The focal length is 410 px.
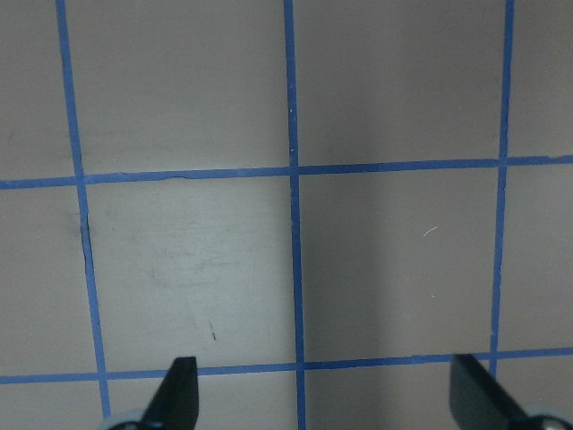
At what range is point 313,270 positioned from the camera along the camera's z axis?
0.492 meters

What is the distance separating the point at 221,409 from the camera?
51.6 centimetres

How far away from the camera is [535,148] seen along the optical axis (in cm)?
47.8

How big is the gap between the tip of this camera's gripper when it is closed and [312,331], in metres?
0.354

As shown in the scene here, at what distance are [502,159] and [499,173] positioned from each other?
17mm

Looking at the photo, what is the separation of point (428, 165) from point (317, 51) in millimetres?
179

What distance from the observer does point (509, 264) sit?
49.9 cm

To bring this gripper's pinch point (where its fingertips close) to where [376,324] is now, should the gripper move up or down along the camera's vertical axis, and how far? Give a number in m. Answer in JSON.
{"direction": "down", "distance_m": 0.076}

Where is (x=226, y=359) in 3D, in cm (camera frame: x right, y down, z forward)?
(-7.8, 17.8, 50.6)

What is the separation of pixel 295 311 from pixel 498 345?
0.257m

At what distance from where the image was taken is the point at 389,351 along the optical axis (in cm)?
51.1

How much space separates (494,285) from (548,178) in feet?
0.460

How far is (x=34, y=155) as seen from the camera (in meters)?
0.461

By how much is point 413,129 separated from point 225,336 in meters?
0.329

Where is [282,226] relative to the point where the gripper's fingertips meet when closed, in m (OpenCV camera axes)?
(-0.021, -0.045, 0.322)

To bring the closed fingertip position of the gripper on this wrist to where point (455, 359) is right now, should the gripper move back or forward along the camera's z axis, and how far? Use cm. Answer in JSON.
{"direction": "back", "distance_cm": 1.8}

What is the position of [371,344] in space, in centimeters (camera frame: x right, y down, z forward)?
(9.9, 16.0, 50.9)

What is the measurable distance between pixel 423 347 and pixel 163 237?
34.1 cm

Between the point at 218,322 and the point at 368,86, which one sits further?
the point at 218,322

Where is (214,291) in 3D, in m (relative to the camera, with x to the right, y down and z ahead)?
(-0.090, 0.092, 0.493)

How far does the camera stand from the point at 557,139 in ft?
1.566

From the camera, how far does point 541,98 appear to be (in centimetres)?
46.9

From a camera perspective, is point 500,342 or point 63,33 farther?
point 500,342

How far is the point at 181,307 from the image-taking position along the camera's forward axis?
494 millimetres
